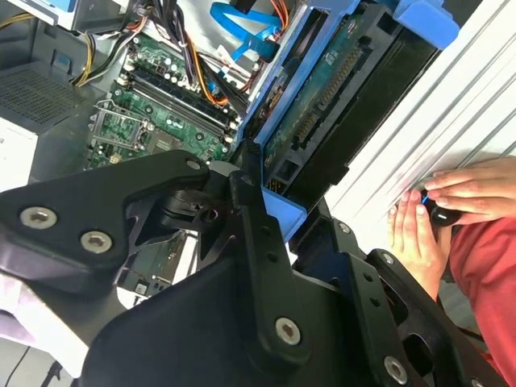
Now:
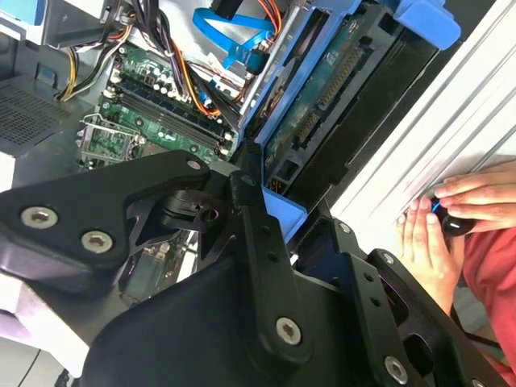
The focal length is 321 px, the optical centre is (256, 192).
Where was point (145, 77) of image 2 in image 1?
[157, 67]
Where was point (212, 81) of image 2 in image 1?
[220, 72]
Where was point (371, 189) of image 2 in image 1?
[365, 181]
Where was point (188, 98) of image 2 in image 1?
[197, 88]
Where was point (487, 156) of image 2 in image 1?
[473, 152]
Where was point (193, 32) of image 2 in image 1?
[203, 26]
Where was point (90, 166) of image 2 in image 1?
[100, 150]
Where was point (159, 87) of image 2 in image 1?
[169, 76]
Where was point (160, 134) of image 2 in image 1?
[168, 121]
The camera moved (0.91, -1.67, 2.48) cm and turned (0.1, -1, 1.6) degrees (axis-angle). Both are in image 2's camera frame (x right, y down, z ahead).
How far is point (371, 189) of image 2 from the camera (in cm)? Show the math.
Same point in image 1: (365, 181)
Lens distortion: small
With the camera's turn undone = (365, 181) rotated by (-0.1, 1, -1.6) degrees = (371, 178)
Shift in y = 178 - 189 = -11 px
Pixels from centre = 178 - 192 = -14 px
Depth = (focal length * move down - pixels from centre * move ahead) / shift = (321 * (-1.67) - (-14) * 2.48) / (-11) = (-536.07 - (-34.72)) / (-11) = -501.35 / (-11) = 45.6 cm
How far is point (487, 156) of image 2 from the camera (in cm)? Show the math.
Same point in image 1: (473, 152)
Lens distortion: small
With the camera's turn undone = (473, 152) rotated by (-0.1, 1, -1.6) degrees = (480, 146)
Shift in y = 146 - 156 = -10 px
Pixels from centre = 146 - 192 = -46 px
Depth = (focal length * move down - pixels from centre * move ahead) / shift = (321 * (-1.67) - (-46) * 2.48) / (-10) = (-536.07 - (-114.08)) / (-10) = -421.99 / (-10) = 42.2 cm
